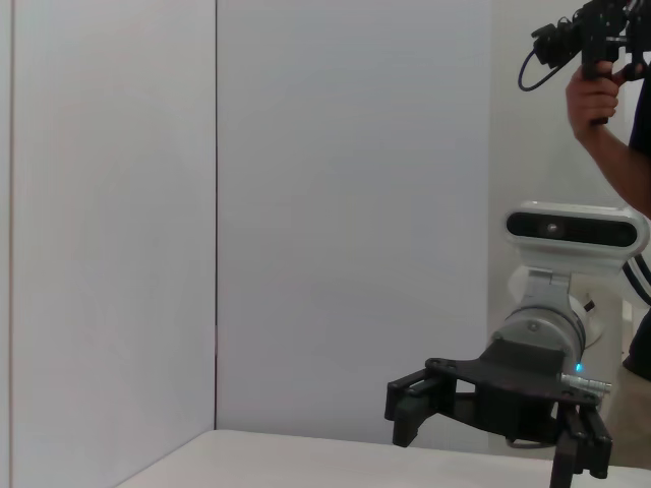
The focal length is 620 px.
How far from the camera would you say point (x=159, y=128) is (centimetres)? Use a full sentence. From where the picture was taken, point (x=159, y=128) is about 74 centimetres away.
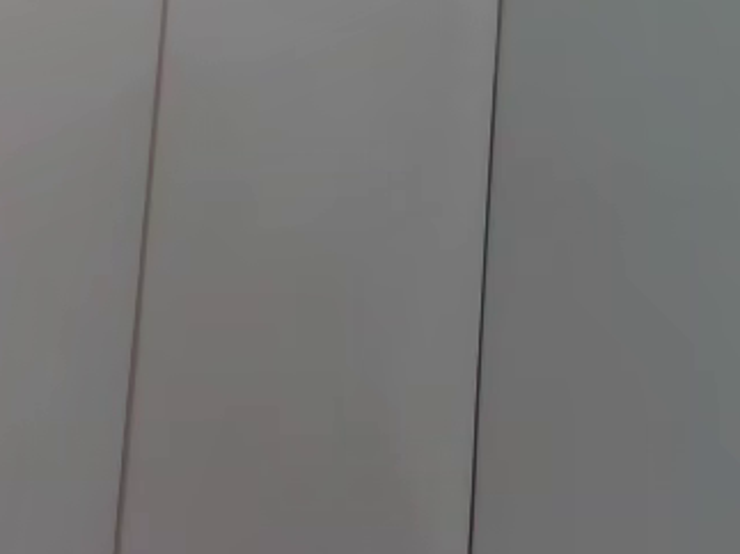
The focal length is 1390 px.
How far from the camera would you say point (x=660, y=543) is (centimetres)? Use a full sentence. From where the picture was taken, point (x=660, y=543) is about 85 centimetres away.
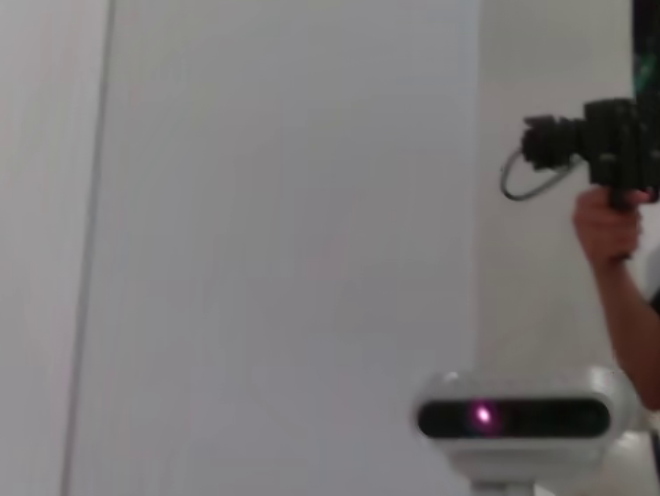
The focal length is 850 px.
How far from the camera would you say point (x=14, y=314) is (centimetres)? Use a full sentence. From where the picture was taken, point (x=14, y=314) is about 72 centimetres away.
